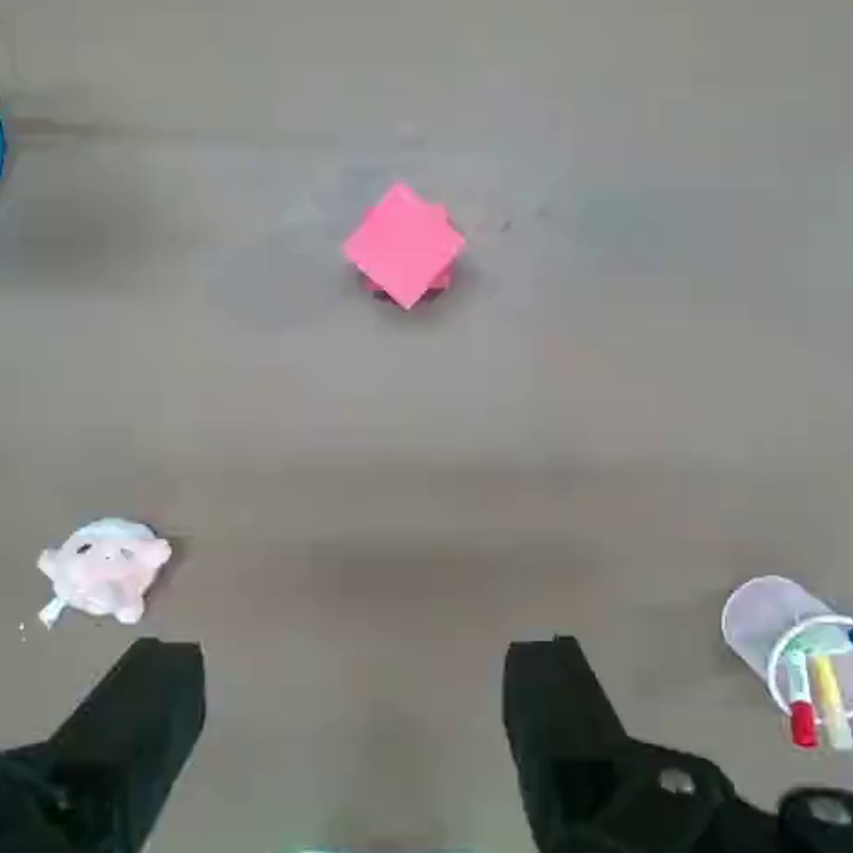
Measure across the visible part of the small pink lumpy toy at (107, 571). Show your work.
Actual size: about 9.7 cm
Endpoints: (42, 574), (161, 569)
Size in pixels = sqrt((161 - 42)^2 + (574 - 569)^2) = 119 px
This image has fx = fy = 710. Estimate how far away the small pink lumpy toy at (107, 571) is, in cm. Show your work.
Depth = focal length * actual size / size in pixels = 710 * 9.7 / 119 = 57.9 cm
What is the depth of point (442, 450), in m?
0.61
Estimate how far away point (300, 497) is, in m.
0.62
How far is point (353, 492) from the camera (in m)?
0.61
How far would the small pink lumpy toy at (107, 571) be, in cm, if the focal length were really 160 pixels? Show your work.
Depth = focal length * actual size / size in pixels = 160 * 9.7 / 119 = 13.0 cm
